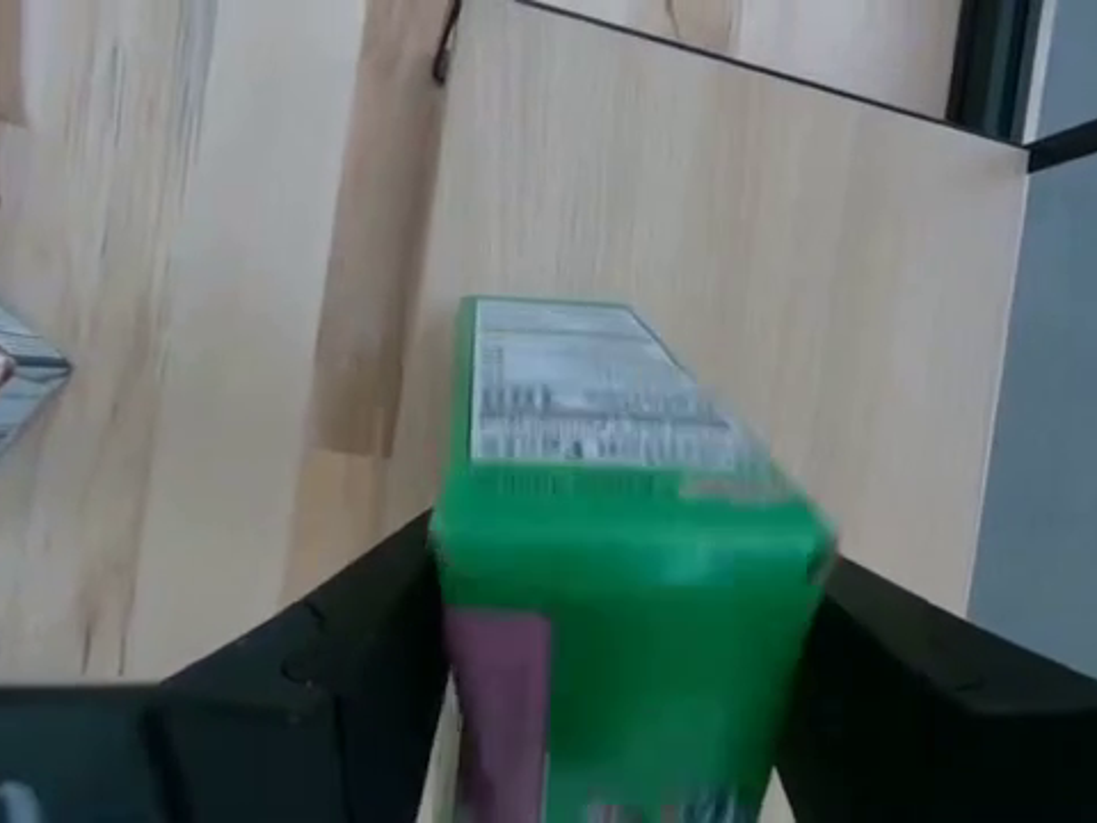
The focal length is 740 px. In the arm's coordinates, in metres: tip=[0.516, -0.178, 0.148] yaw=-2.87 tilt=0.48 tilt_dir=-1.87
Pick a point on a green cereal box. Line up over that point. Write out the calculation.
Green cereal box: pixel (618, 570)
Going straight down, the gripper lands at: (594, 542)
Error right in the image ≈ -0.013 m, ignoring height (the point only appears right of the landing spot because of the viewpoint)
Error up in the image ≈ 0.003 m
Image right, in the arm's axes = (cos(yaw), sin(yaw)) = (cos(-2.87), sin(-2.87)) = (-0.963, -0.268)
Image up, in the arm's axes = (-sin(yaw), cos(yaw)) = (0.268, -0.963)
Move = error right × image right + error up × image up = -0.013 × (-0.963, -0.268) + 0.003 × (0.268, -0.963) = (0.013, 0.001) m
Target = tip + move = (0.516, -0.178) + (0.013, 0.001) = (0.529, -0.177) m
Distance to move = √(0.013² + 0.001²) = 0.013 m
Lined up already (within 0.02 m)? 0.013 < 0.02, so yes
